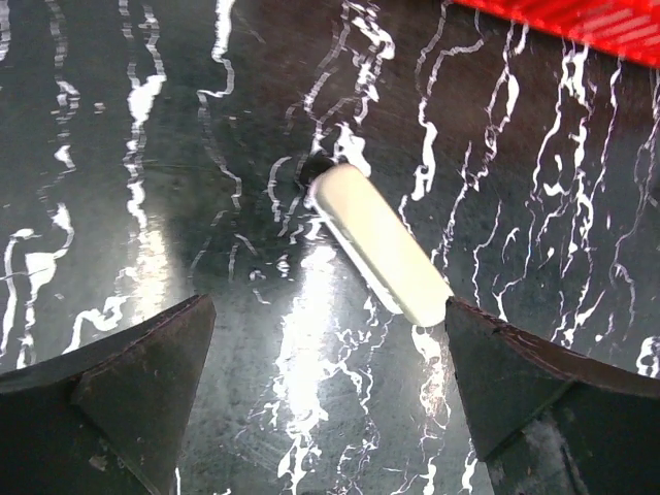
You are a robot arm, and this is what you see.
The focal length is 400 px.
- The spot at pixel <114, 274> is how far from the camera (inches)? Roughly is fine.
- roughly 9in
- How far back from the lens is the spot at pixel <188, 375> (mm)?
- roughly 124mm
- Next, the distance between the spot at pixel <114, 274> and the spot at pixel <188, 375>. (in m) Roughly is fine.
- roughly 0.13m
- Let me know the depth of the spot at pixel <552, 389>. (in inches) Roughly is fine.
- roughly 3in
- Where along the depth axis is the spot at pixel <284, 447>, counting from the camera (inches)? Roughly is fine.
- roughly 11in
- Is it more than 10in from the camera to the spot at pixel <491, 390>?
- no
